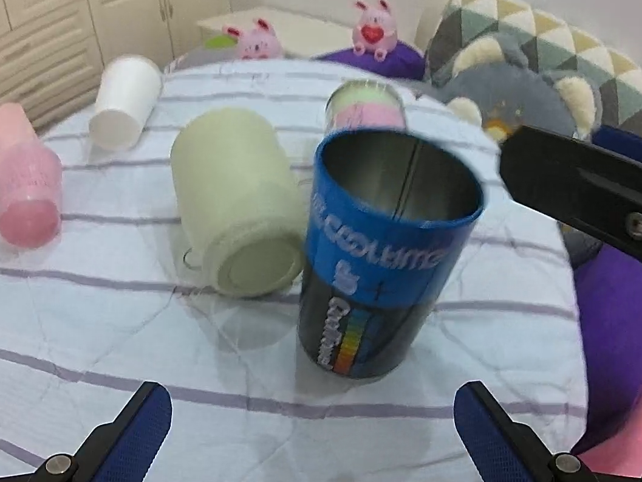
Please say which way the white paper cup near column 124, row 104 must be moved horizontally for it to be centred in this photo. Right
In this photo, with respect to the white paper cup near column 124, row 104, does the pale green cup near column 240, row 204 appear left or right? Right
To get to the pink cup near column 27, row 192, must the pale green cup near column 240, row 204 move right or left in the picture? Left
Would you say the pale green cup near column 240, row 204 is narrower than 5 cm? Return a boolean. False
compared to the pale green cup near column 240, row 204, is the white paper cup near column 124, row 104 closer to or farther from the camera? Farther
